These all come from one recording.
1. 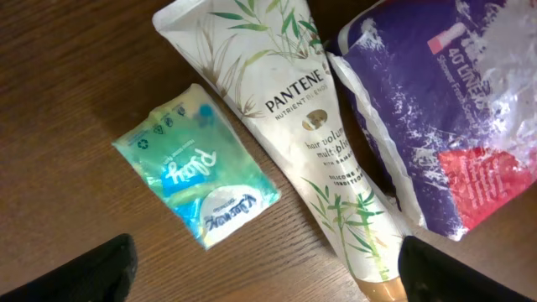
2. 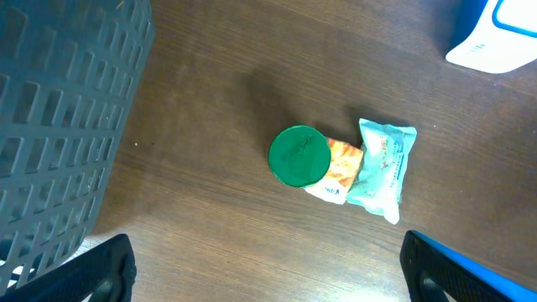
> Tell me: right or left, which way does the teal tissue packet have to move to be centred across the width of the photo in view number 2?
left
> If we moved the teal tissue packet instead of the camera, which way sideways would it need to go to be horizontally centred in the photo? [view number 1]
right
